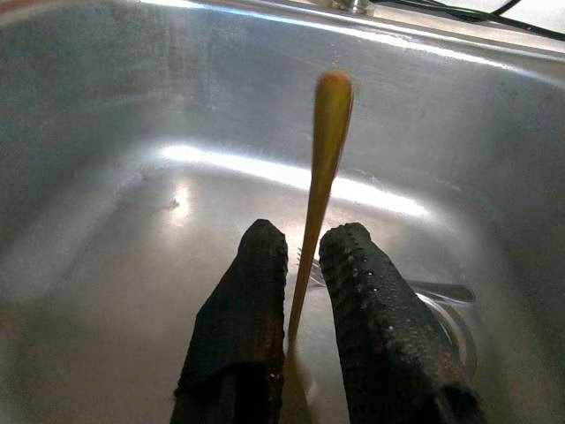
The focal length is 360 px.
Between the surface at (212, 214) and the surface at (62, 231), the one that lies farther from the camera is the surface at (212, 214).
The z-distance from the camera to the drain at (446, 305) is 0.331 m.
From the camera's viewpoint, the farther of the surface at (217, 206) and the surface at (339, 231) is the surface at (217, 206).
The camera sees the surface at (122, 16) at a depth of 0.302 m.
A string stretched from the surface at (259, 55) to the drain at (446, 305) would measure 0.293 m.
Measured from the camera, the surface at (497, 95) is 0.309 m away.
